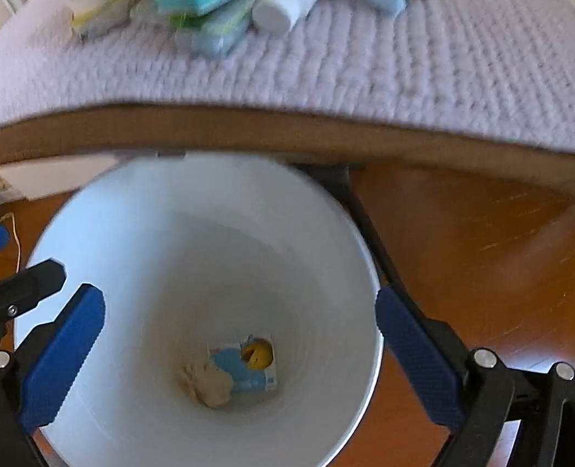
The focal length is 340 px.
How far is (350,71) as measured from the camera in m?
0.17

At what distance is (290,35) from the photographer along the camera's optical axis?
0.18 metres

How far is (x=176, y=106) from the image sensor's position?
0.17 metres

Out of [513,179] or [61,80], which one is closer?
[513,179]

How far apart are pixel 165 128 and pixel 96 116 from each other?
5.6 centimetres

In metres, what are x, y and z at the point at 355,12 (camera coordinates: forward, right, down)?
(0.188, 0.050, -0.144)

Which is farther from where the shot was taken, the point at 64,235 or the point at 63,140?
the point at 64,235

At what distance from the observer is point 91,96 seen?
0.18m

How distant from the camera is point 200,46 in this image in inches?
6.96

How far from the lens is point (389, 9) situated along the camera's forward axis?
18.0 cm

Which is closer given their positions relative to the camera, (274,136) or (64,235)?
(274,136)

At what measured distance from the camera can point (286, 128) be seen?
0.529ft

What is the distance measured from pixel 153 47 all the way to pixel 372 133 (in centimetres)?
15.9

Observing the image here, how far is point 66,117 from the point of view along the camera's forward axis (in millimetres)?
183

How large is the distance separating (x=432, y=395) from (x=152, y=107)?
193 mm

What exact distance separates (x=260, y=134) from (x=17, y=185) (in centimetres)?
145.5

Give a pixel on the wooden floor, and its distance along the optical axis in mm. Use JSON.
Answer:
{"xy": [506, 267], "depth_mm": 1002}

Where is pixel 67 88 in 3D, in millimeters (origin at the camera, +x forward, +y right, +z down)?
(191, -158, -103)

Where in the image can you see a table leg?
(361, 223)
